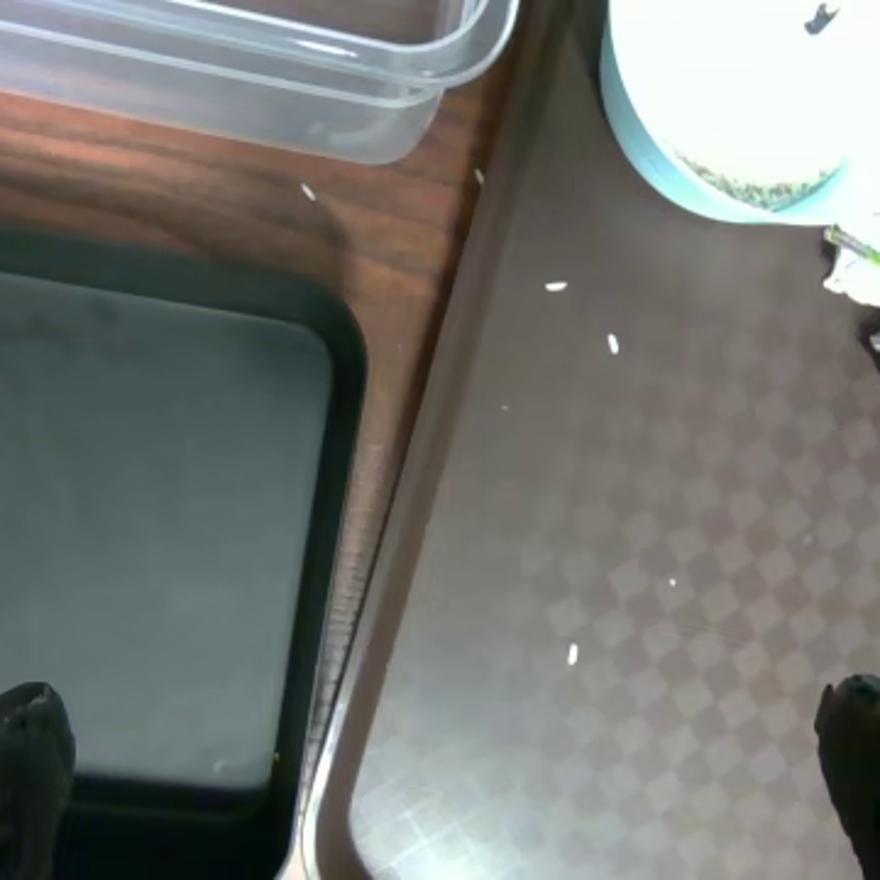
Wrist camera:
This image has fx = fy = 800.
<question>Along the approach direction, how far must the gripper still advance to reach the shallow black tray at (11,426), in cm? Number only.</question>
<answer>15.6</answer>
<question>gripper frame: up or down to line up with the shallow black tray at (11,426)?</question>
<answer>down</answer>
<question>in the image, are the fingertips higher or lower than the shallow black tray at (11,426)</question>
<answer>lower</answer>
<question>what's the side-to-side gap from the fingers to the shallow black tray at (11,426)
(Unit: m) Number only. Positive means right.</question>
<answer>-0.138</answer>
